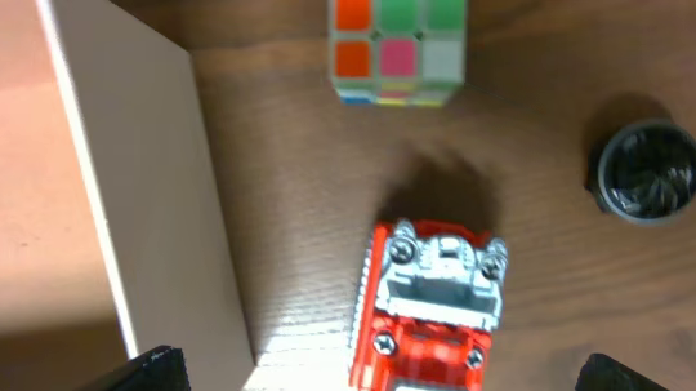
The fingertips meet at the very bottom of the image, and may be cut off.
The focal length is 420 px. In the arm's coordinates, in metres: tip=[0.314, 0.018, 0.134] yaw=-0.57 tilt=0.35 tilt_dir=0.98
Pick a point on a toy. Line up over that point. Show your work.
Toy: pixel (428, 305)
Going straight down, the gripper lands at: (377, 294)
Error right in the image ~ 0.022 m
Error up in the image ~ -0.003 m
Image right, in the arm's axes = (cos(yaw), sin(yaw)) = (cos(-0.57), sin(-0.57)) = (0.842, -0.540)
Image up, in the arm's axes = (-sin(yaw), cos(yaw)) = (0.540, 0.842)
Move = error right * image right + error up * image up = 0.022 * (0.842, -0.540) + (-0.003) * (0.540, 0.842) = (0.017, -0.014) m
Goal = tip + move = (0.314, 0.018) + (0.017, -0.014) = (0.331, 0.004) m
Distance to move = sqrt(0.017**2 + (-0.014)**2) = 0.022 m
Lined up already (within 0.02 m)? 0.022 >= 0.02, so no
